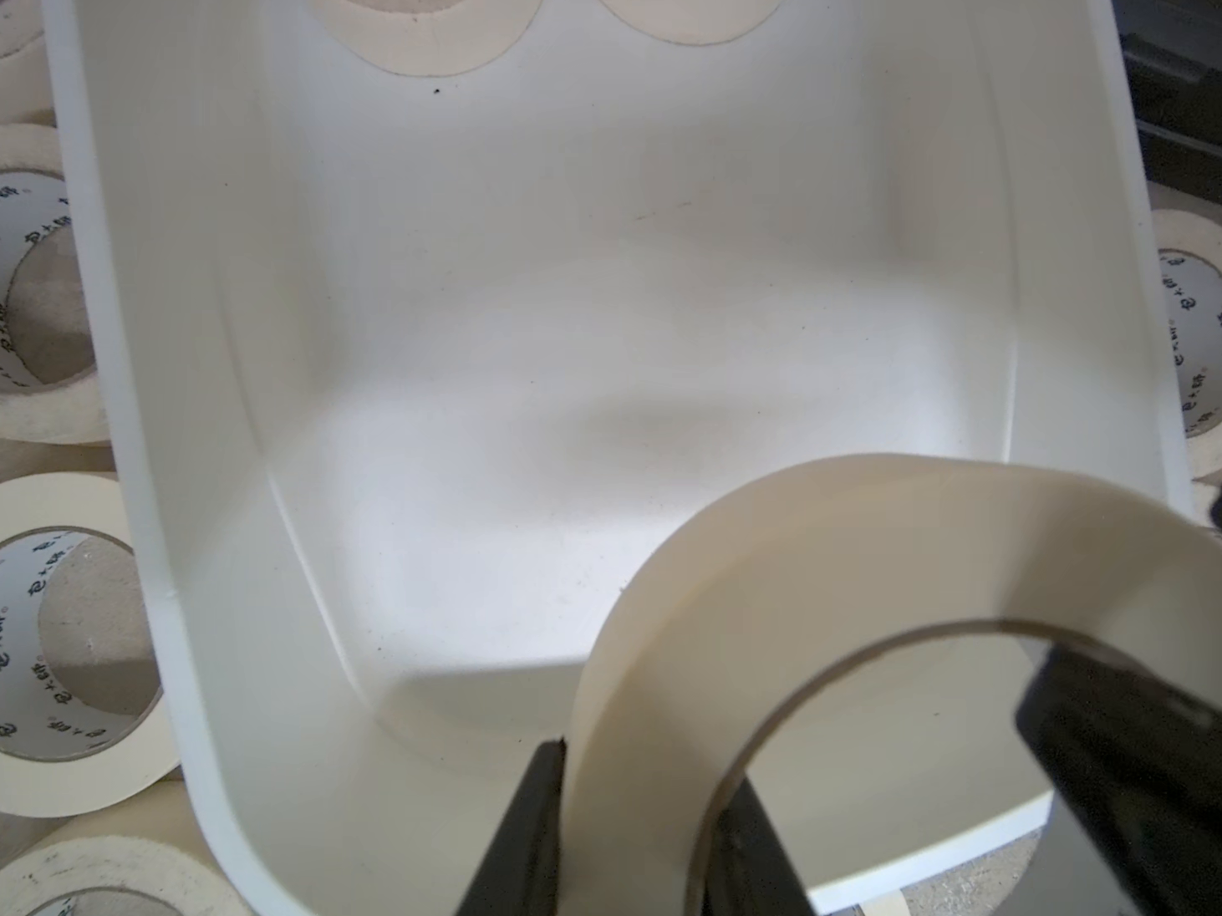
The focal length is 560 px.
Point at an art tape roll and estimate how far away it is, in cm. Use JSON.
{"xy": [35, 754], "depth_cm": 20.4}
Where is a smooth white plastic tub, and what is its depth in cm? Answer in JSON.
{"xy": [481, 312], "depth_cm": 25.5}
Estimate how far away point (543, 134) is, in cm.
26.1
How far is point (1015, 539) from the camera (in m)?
0.070
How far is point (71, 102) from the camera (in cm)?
15.8
